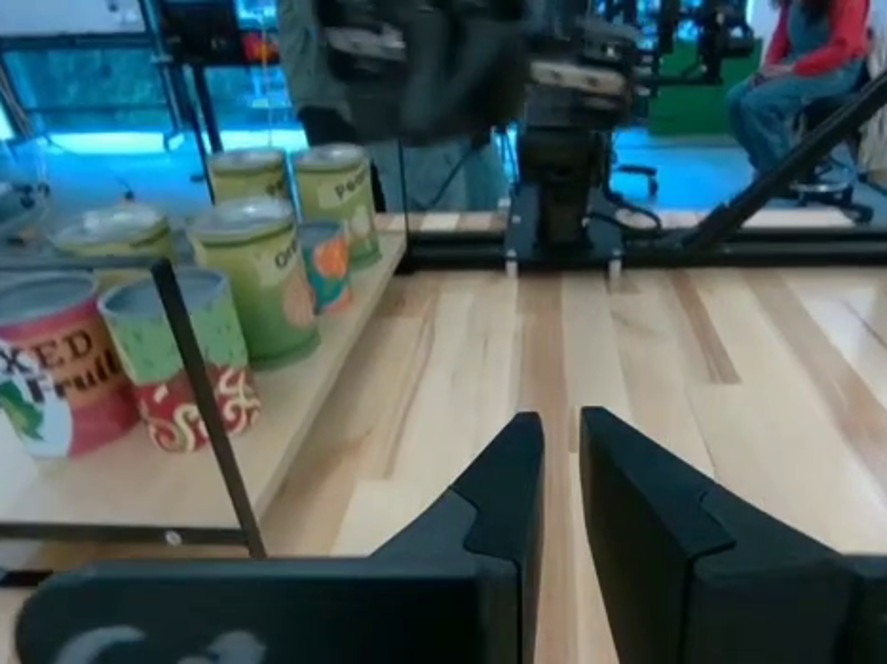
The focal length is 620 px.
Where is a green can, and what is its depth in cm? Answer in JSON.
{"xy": [242, 236], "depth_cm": 36.8}
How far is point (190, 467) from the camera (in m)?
0.33
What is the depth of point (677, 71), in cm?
212.6
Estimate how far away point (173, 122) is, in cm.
359.7
